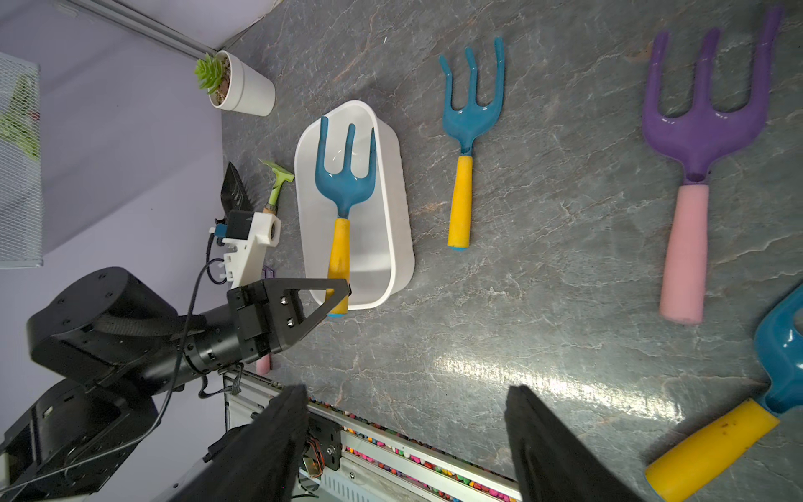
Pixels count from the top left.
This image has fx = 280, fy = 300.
depth reading for the purple fork - 8.8 in
the pink handle at (687, 249) tip-to-tip length - 4.0 in
real distance the pink handle at (687, 249) to the purple fork at (695, 138) - 3.3 in
